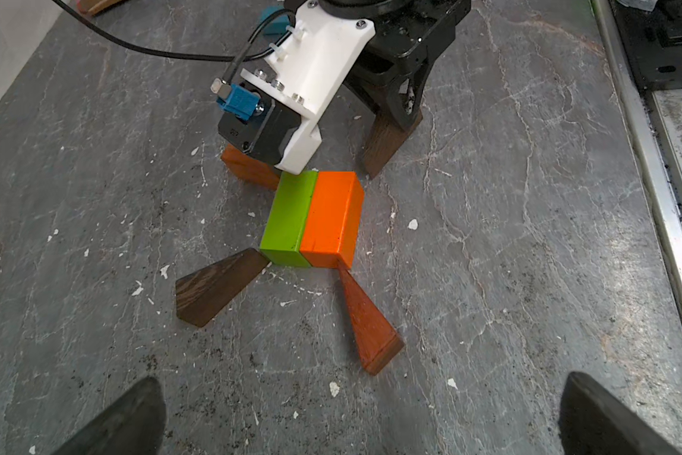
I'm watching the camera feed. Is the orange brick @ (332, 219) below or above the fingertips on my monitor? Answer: above
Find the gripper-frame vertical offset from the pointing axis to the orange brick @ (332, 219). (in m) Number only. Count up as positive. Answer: -0.059
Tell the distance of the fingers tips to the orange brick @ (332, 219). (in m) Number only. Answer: 0.179
